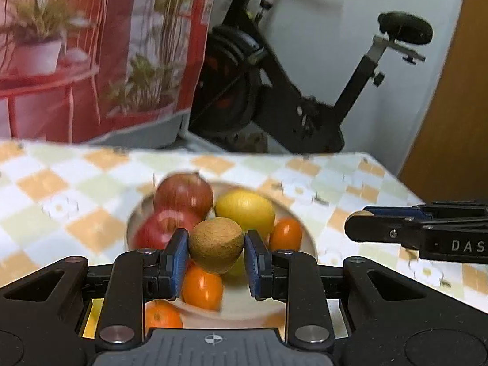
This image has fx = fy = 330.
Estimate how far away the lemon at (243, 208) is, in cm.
33.5
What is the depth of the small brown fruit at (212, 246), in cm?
15.1
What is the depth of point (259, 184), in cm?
46.6
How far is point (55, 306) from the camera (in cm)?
6.6
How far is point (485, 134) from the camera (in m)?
0.63
